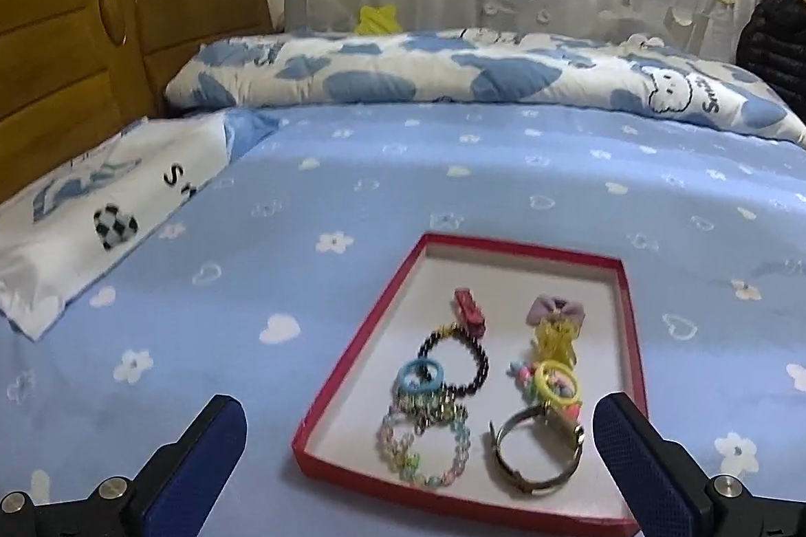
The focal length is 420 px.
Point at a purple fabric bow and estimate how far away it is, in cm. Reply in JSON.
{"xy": [548, 306], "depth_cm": 36.2}
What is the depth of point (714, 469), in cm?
22.0
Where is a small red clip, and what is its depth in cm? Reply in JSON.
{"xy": [472, 319], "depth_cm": 35.1}
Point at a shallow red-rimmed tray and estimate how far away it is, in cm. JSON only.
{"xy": [334, 446], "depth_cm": 26.0}
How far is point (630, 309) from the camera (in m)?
0.332
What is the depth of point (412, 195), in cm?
57.4
